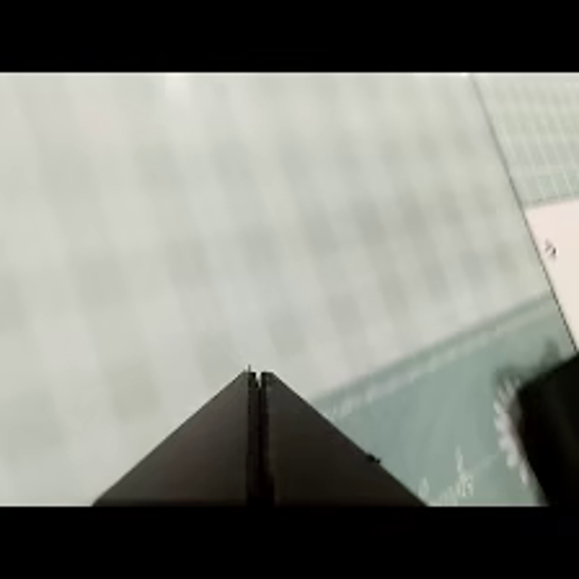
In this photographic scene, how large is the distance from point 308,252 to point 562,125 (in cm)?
62.4

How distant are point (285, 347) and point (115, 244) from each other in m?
0.169

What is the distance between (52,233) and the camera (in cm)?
43.7

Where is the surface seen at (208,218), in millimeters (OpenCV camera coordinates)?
(-52, -68, 520)

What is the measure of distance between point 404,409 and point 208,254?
24.8 centimetres

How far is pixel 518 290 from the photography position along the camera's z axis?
30.43 inches

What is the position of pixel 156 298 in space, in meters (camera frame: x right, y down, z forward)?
(-0.086, -0.001, 0.472)

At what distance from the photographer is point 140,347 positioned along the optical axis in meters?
0.456

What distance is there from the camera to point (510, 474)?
0.670 m

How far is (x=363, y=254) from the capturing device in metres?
0.621

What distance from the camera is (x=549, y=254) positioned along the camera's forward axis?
842mm

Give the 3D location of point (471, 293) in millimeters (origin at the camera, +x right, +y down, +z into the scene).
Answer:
(232, -7, 713)

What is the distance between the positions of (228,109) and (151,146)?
9.7cm

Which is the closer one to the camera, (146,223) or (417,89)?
(146,223)

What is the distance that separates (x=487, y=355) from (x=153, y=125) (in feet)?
1.448

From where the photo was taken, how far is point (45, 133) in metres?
0.453

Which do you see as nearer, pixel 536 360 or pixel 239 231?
pixel 239 231

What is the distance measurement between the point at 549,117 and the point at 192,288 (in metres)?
0.729

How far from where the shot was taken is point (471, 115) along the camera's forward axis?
823mm

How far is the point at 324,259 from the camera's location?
1.929 ft

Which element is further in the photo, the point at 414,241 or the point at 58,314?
the point at 414,241
